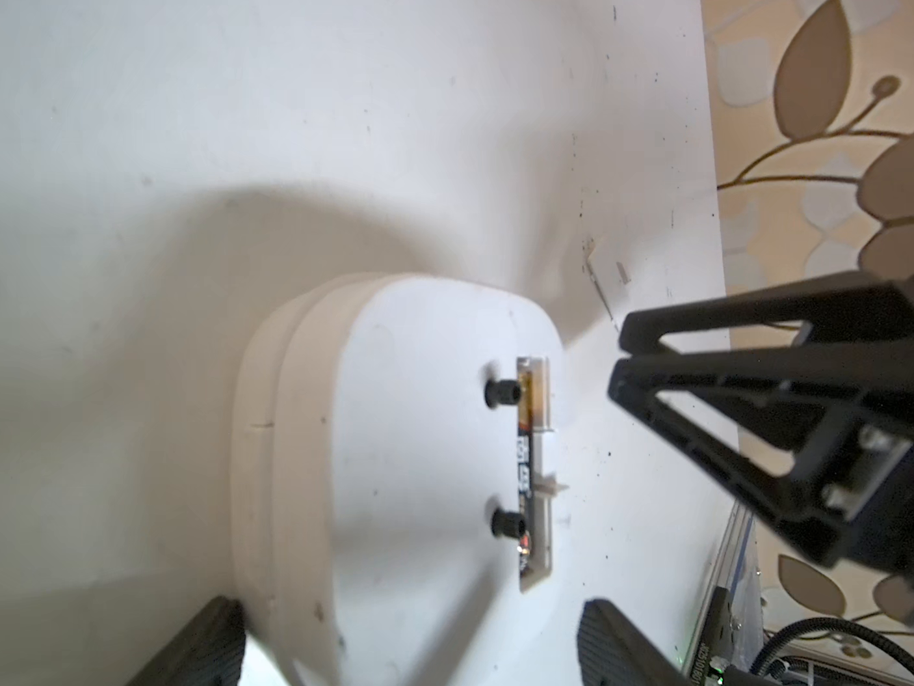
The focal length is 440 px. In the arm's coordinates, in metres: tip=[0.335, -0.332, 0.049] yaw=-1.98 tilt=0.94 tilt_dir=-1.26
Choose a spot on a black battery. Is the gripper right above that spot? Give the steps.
Black battery: at (526, 457)
Going straight down, the gripper lands at: (413, 619)
Offset right in the image ≈ 0.049 m
Offset up in the image ≈ 0.030 m
Image right, in the arm's axes = (cos(yaw), sin(yaw)) = (cos(-1.98), sin(-1.98)) = (-0.398, -0.917)
Image up, in the arm's axes = (-sin(yaw), cos(yaw)) = (0.917, -0.398)
Move = offset right · image right + offset up · image up = 0.049 · (-0.398, -0.917) + 0.030 · (0.917, -0.398) = (0.008, -0.057) m
Target = tip + move = (0.335, -0.332) + (0.008, -0.057) = (0.343, -0.389) m
Distance to move = √(0.008² + (-0.057)²) = 0.058 m
Lined up (within 0.02 m)? 0.058 ≥ 0.02, so no
